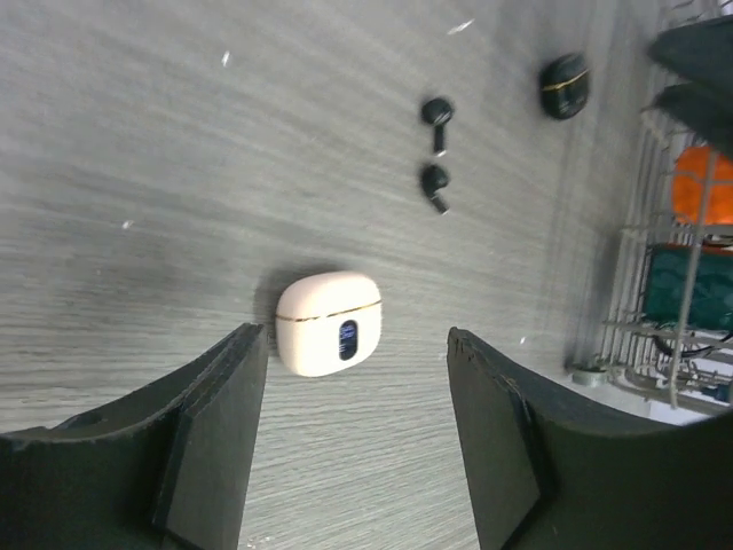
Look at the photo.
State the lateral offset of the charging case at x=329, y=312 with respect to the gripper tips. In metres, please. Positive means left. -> 0.013
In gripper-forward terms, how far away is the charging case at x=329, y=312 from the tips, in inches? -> 1.2
